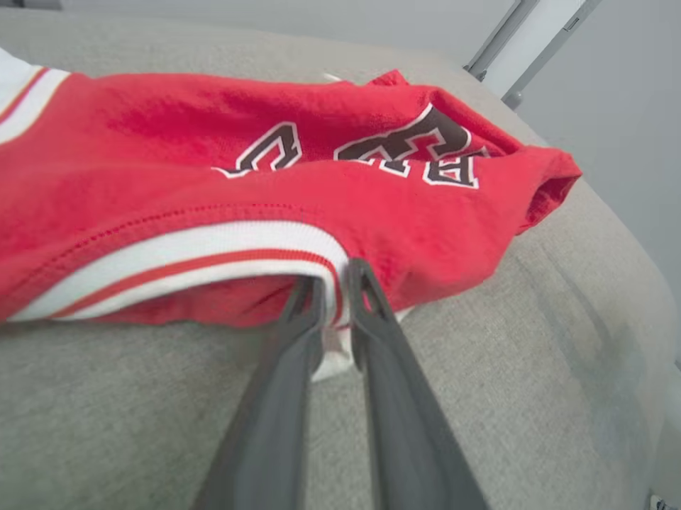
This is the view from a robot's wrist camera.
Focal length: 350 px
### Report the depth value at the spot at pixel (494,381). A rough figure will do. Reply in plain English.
Around 18 cm.

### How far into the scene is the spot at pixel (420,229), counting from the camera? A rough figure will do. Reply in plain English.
That's 14 cm.

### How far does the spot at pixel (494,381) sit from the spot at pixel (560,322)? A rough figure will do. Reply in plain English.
roughly 9 cm

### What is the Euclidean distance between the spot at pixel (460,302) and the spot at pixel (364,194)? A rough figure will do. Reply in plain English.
It comes to 10 cm.

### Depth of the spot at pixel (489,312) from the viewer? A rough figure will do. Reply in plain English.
Roughly 21 cm from the viewpoint.

